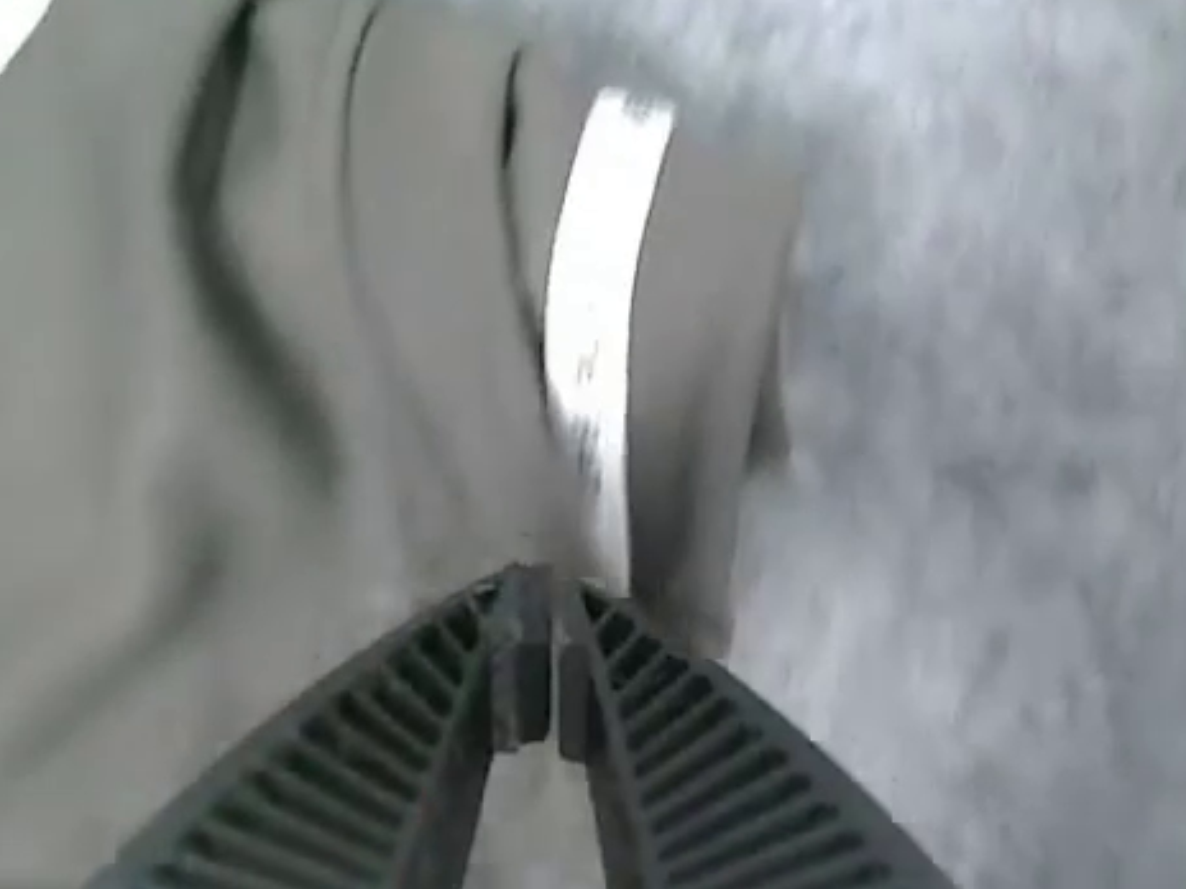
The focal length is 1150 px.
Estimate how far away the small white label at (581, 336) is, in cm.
15.9
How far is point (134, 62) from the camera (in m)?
0.15
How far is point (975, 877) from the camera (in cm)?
19.3
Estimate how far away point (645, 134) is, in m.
0.15
